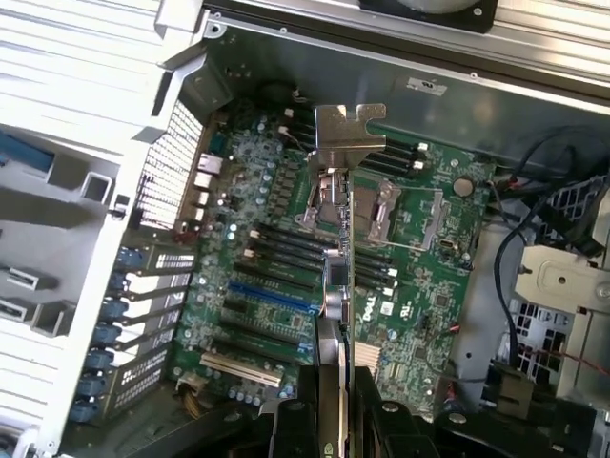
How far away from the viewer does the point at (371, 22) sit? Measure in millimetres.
Roughly 443 mm.

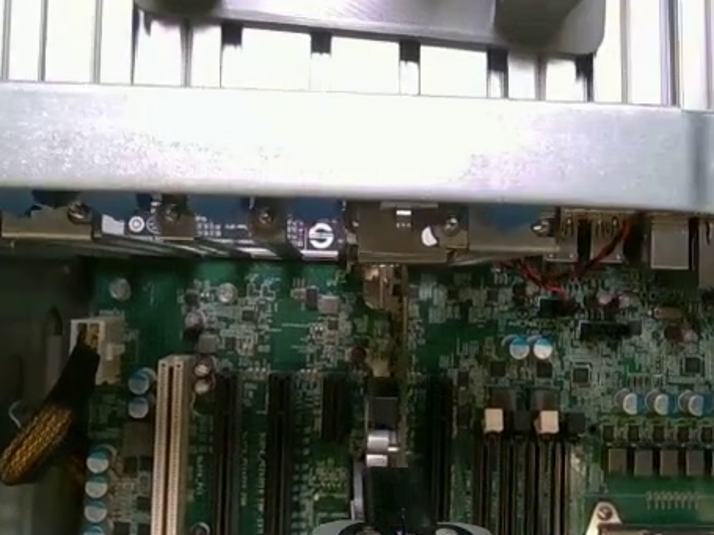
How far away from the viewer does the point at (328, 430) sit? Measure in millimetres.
Roughly 239 mm.

